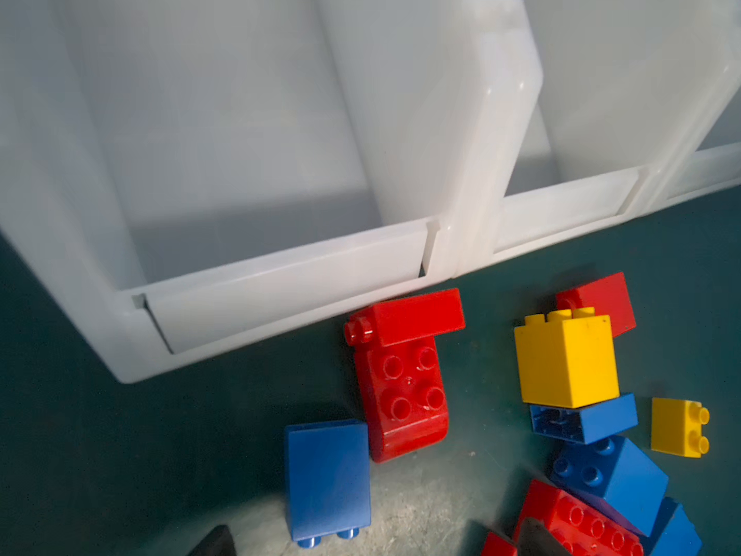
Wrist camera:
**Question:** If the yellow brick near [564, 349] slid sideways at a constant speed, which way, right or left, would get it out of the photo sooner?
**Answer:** right

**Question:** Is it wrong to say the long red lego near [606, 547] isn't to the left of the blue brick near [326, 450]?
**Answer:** no

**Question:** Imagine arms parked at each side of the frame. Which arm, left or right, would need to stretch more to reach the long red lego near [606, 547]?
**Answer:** left

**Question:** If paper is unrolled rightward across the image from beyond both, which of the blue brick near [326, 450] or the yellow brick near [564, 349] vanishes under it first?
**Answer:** the blue brick

